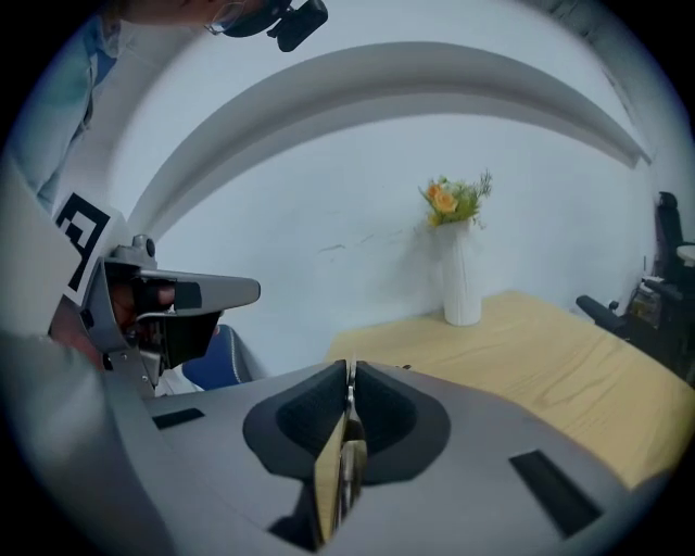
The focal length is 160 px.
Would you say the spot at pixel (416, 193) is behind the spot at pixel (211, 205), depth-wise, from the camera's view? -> no
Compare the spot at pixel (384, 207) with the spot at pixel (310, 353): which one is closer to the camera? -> spot at pixel (384, 207)
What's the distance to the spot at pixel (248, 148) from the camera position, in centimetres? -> 45.8
